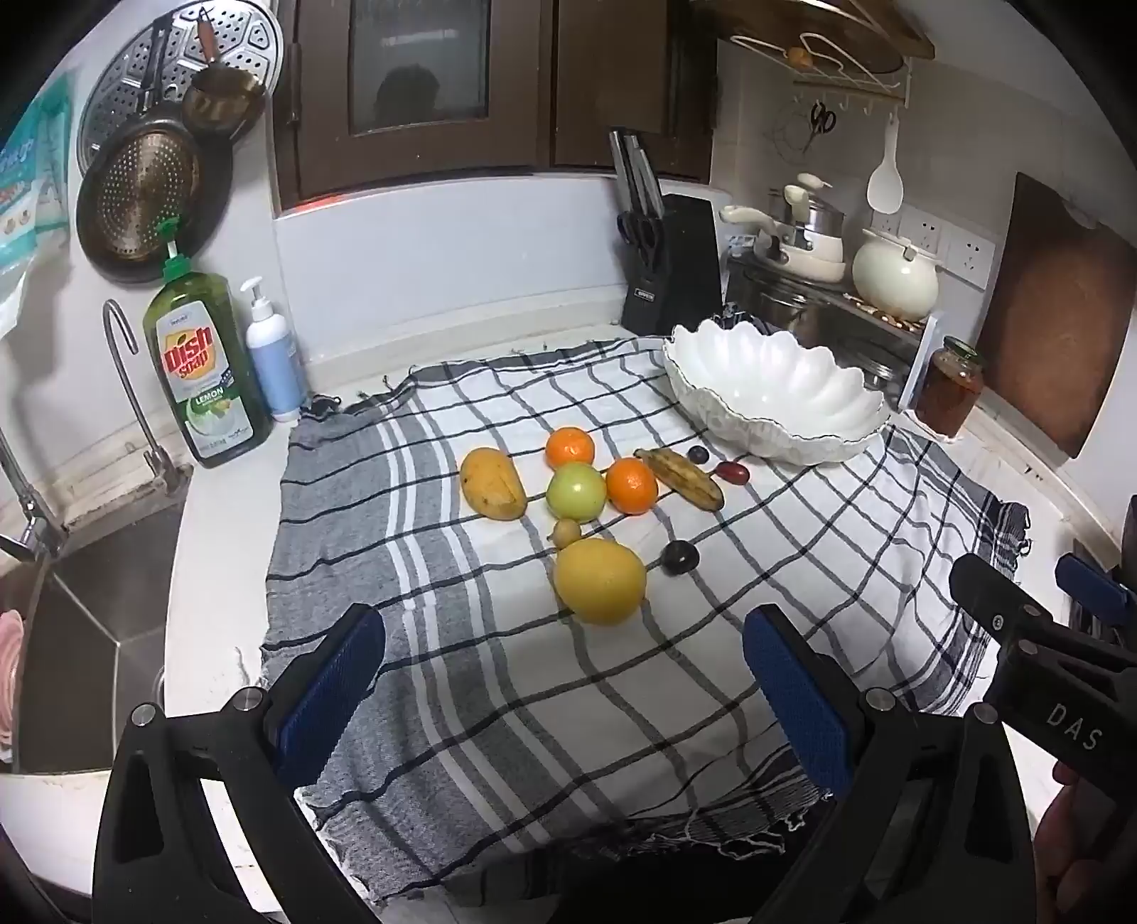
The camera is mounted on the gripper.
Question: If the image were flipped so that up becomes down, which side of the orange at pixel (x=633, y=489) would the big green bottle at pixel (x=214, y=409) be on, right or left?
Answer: Left.

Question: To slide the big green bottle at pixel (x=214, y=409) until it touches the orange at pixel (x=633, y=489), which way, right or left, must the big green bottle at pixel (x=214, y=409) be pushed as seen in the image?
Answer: Right.

